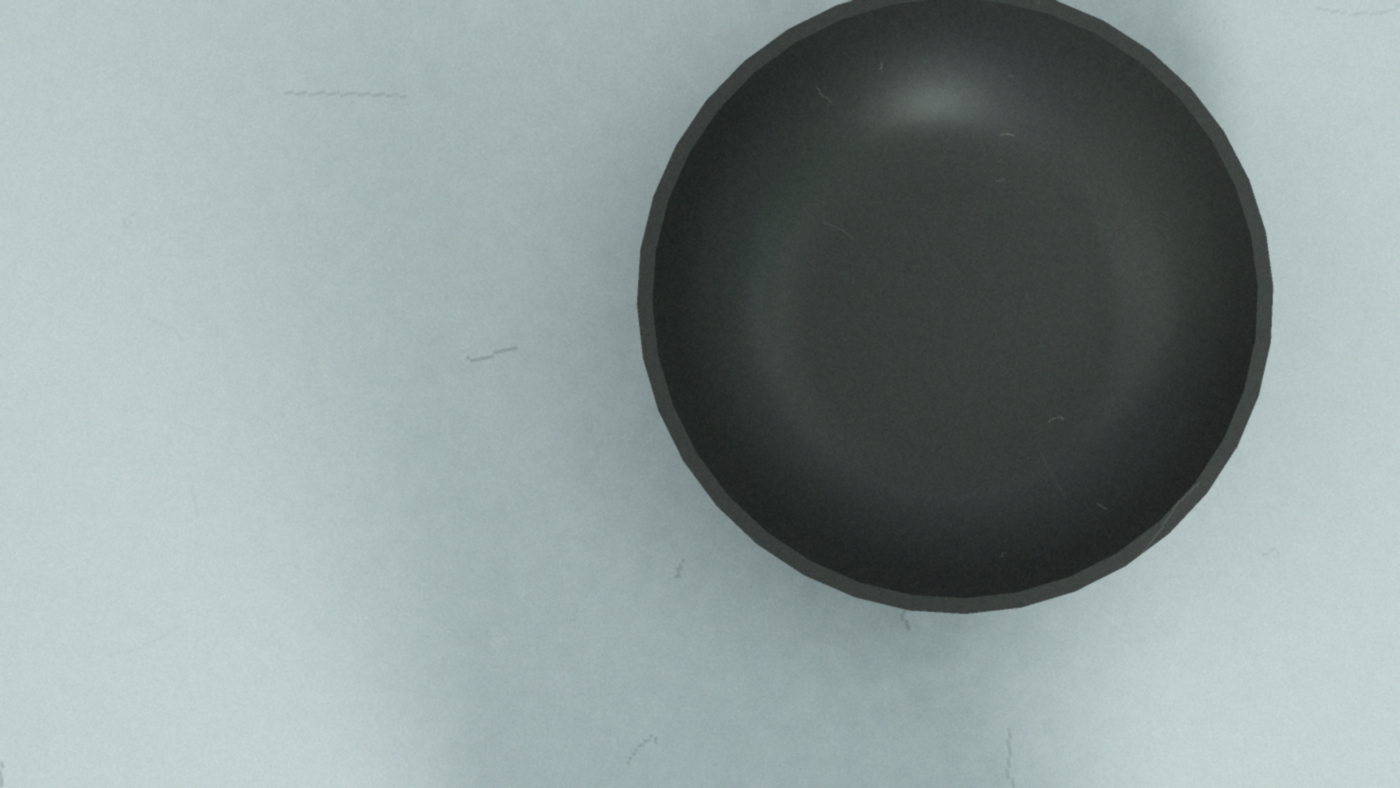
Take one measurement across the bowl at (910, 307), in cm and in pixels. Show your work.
True span ≈ 12.2 cm
Edge pixels: (637, 307), (1272, 307)
Apparent span = 1272 − 637 = 635 px
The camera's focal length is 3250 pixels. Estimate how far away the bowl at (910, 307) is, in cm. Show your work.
Distance = focal length × true span ÷ apparent span = 3250 × 12.2 ÷ 635 = 62.4 cm
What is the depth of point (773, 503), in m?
0.63
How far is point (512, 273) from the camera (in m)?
0.65
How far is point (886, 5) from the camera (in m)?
0.63
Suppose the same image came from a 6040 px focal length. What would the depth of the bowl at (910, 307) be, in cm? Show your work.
Distance = focal length × true span ÷ apparent span = 6040 × 12.2 ÷ 635 = 116.0 cm
